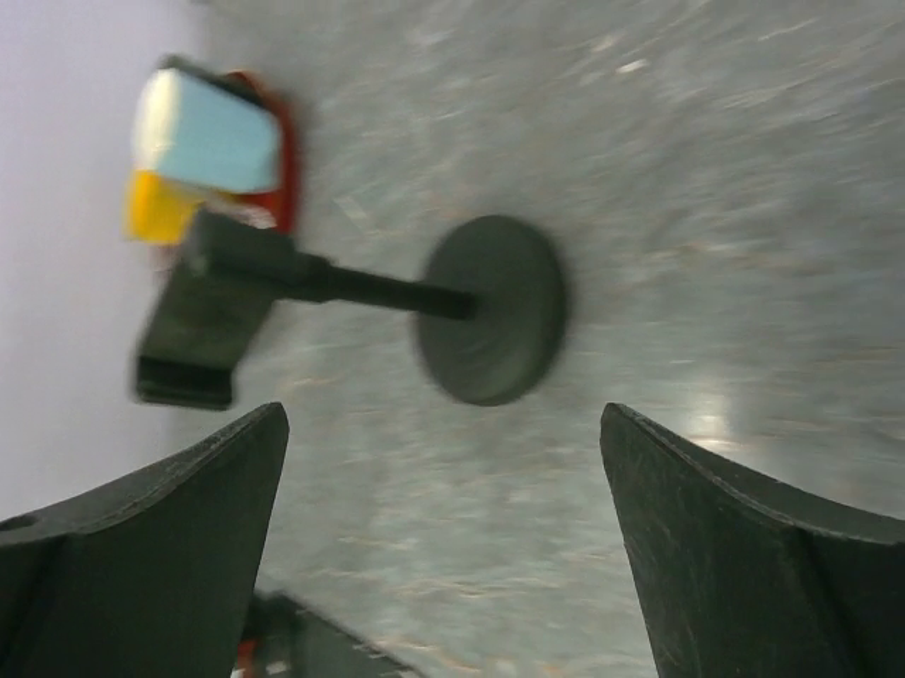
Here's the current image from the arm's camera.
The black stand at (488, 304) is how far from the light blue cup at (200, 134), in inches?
I'd say 11.7 inches.
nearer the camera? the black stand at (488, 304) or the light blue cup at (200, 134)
It looks like the black stand is nearer.
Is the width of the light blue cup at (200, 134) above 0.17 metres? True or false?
False.
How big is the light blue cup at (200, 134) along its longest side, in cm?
Probably 11.9 centimetres.
